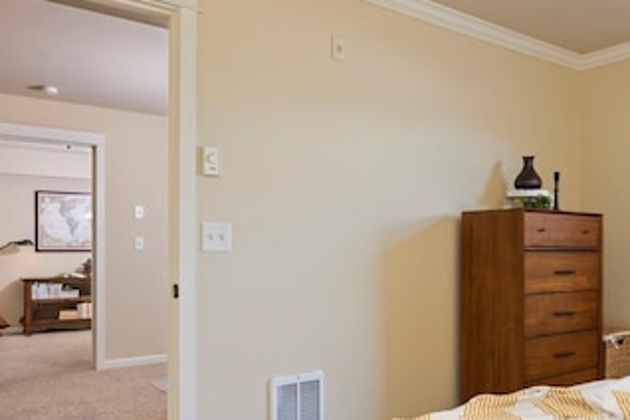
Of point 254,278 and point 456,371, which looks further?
point 456,371

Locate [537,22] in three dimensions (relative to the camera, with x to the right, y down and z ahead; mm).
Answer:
(1261, -1059, 3243)

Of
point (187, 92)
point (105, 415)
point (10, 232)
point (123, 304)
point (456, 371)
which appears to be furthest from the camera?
point (10, 232)

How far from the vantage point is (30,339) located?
7.88 meters

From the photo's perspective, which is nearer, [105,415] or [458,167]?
[458,167]

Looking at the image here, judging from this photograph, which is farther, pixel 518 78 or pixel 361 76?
pixel 518 78

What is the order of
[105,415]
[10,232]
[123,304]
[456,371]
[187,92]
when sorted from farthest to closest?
[10,232] → [123,304] → [105,415] → [456,371] → [187,92]

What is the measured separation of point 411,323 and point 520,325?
0.58 metres

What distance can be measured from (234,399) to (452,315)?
124 centimetres

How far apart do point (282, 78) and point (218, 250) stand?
814mm

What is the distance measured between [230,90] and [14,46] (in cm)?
239

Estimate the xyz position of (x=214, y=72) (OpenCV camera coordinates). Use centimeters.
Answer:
(-38, -55, 261)

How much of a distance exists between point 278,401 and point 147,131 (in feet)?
13.6

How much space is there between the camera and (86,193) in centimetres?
961

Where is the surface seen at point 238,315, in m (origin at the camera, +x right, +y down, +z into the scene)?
(-0.30, 0.45, 2.59)

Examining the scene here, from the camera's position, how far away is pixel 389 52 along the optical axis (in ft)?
9.99

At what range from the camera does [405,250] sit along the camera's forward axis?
303 cm

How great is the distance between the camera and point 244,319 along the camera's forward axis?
260 cm

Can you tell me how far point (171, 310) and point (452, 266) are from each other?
1.46m

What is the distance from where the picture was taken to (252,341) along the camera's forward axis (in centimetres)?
261

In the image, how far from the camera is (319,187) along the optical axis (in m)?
2.82

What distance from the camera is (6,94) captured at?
571 centimetres

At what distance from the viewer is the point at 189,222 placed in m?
2.50
